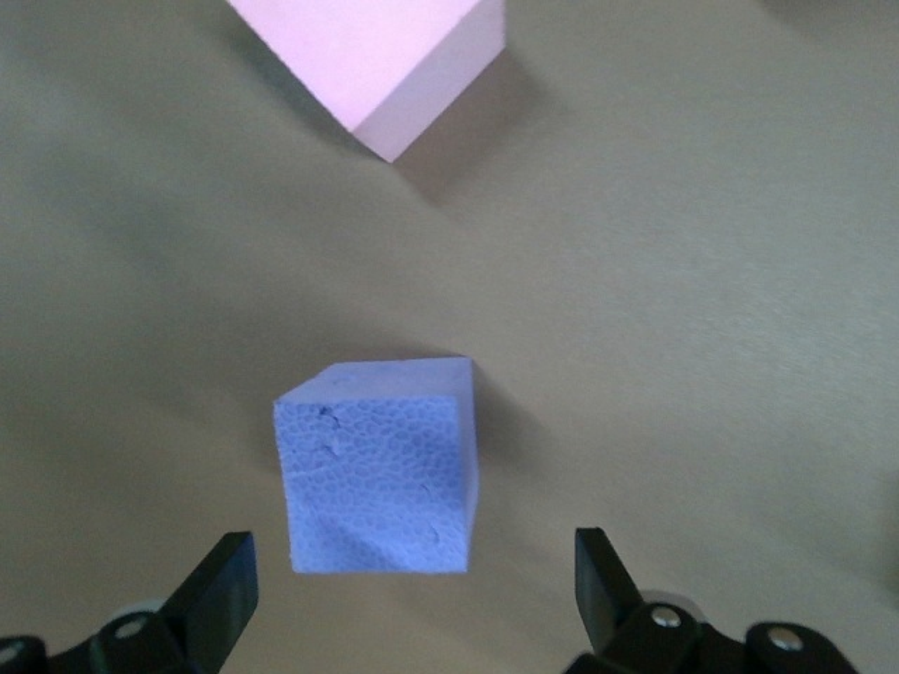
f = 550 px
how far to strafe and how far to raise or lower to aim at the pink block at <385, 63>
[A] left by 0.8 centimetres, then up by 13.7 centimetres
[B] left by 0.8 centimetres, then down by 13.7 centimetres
A

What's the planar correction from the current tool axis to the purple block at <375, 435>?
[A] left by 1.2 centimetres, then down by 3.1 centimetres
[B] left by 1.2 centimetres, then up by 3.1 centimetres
B

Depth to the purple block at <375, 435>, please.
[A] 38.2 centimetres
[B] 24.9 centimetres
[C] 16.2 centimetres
C

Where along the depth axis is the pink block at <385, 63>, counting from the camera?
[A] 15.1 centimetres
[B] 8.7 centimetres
A

